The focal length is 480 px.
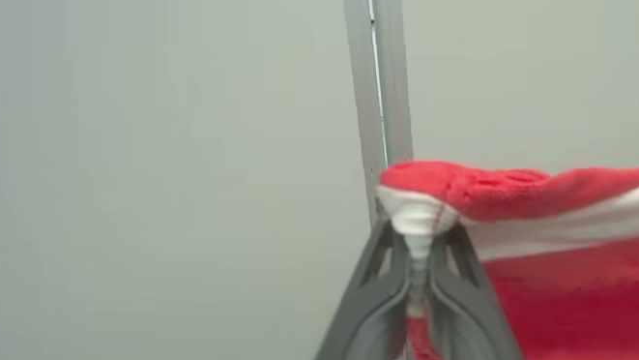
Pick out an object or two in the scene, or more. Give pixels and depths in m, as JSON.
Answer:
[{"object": "pale wall", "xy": [74, 149], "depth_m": 0.562}, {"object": "vertical post", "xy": [370, 4], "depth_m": 0.579}]

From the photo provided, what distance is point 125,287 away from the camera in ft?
2.001

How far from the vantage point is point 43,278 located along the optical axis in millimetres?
591

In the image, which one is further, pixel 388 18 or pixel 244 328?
pixel 244 328

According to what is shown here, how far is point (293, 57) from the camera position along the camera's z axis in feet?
1.903

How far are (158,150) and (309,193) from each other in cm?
18.3

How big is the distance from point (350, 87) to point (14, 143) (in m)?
0.370

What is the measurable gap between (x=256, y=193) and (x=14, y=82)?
0.887ft

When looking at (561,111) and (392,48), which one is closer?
(392,48)

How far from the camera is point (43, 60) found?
1.759 ft

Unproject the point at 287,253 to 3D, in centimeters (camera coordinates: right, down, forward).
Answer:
(-3.9, 9.5, 63.3)

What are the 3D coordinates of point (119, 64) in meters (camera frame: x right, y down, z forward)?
(-0.211, -0.125, 0.551)

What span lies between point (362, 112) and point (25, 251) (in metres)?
0.417

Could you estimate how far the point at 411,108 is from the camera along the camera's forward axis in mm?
626

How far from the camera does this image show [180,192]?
1.947 ft

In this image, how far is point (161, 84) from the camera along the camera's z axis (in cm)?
56.4

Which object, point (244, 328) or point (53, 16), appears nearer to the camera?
point (53, 16)

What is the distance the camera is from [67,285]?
598mm
